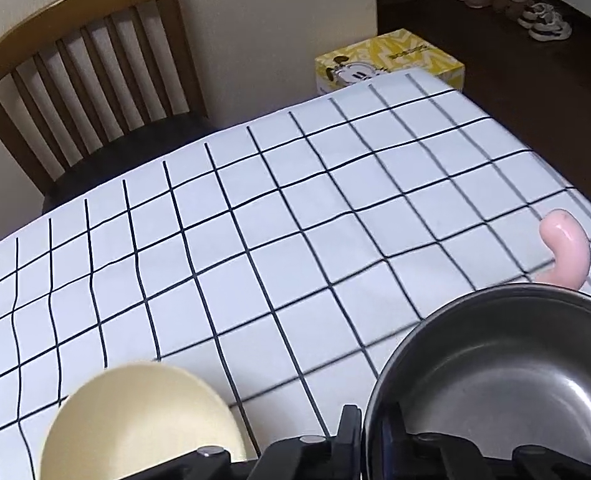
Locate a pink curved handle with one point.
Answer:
[566,254]

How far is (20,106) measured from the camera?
2.768 ft

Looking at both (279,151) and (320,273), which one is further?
(279,151)

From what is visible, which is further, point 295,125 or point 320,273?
point 295,125

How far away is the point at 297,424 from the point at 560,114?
65.64 inches

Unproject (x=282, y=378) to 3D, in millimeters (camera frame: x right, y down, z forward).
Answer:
(-9, 79, 260)

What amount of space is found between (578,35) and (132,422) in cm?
243.0

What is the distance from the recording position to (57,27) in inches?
30.68

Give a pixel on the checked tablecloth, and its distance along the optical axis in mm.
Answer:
(264, 237), 325 mm

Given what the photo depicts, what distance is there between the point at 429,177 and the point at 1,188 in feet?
3.469

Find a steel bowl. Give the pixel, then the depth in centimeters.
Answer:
[532, 387], 15.7 centimeters

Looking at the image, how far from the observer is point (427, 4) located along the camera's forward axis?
2.122 m

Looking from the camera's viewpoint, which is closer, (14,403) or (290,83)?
(14,403)

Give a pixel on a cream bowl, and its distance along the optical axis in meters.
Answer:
(139, 437), 0.243 meters

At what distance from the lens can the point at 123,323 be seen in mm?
302

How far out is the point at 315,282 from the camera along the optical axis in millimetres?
296

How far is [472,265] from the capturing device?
11.18 inches

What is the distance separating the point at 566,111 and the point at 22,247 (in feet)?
5.709

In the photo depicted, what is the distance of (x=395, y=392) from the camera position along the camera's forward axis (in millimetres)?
150

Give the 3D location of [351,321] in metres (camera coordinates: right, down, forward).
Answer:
(0.033, 0.049, 0.275)

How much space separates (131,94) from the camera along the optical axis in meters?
0.965
